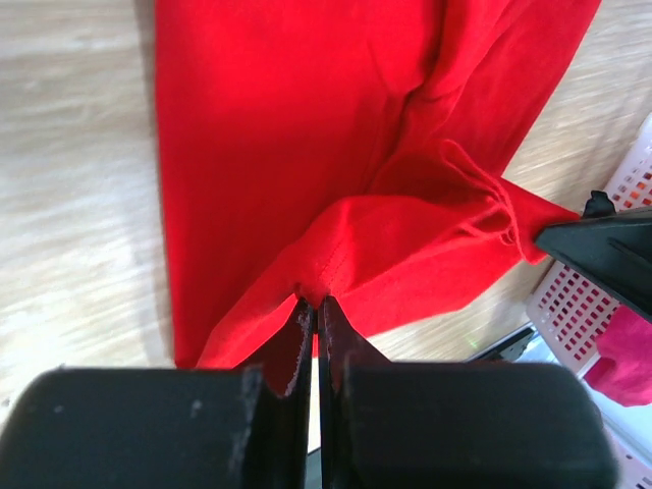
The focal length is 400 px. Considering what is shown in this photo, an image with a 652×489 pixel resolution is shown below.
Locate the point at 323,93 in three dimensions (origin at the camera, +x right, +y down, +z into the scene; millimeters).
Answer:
(-2, -68, 178)

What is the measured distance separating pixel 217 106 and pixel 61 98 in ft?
0.17

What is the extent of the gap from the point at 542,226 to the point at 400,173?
0.311 ft

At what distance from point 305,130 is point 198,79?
54 mm

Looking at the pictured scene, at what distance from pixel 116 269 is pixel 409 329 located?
10.87 inches

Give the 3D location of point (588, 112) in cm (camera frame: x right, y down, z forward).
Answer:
(21.3, -10.9, 32.2)

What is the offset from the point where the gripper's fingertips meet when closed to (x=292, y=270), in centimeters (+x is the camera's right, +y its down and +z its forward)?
(-1.0, -0.9, 0.8)

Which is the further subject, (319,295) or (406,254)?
(406,254)

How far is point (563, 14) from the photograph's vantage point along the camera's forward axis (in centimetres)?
20.8

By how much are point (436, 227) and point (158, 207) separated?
123 millimetres

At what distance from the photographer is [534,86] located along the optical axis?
9.33 inches

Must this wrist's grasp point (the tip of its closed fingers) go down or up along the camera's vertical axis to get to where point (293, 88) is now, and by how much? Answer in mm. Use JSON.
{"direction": "up", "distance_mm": 85}

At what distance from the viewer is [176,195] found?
0.565ft

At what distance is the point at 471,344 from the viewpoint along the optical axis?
50.9cm

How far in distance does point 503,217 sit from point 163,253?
0.539 feet

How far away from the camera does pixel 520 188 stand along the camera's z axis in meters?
0.23

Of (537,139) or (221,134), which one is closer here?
(221,134)

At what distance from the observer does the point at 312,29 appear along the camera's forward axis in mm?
156

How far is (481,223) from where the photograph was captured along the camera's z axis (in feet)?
0.62

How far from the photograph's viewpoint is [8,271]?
0.16 m

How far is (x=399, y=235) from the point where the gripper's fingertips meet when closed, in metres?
0.05

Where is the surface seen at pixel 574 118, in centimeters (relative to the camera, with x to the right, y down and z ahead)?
(19.7, -10.2, 31.6)

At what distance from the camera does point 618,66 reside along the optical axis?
30.6 cm

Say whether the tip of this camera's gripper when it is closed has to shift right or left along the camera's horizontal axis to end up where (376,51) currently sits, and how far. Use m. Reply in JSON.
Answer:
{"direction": "right", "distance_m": 0.025}

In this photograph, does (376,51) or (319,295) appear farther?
(376,51)

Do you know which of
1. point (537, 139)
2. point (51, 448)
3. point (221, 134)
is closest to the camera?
point (51, 448)

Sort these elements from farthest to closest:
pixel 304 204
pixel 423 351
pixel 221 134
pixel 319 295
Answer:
pixel 423 351
pixel 304 204
pixel 221 134
pixel 319 295
